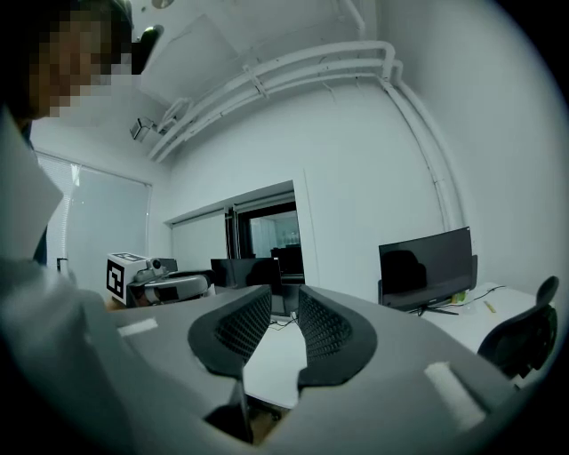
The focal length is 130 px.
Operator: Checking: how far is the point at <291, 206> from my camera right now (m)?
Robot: 1.245 m.
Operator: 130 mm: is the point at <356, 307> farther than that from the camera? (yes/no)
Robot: No.
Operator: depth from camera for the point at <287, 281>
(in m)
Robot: 1.146 m.
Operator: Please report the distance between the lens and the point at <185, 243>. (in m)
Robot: 1.684 m.
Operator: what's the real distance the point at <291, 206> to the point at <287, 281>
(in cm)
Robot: 68.2 cm.
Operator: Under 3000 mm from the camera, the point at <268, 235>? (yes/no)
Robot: Yes.
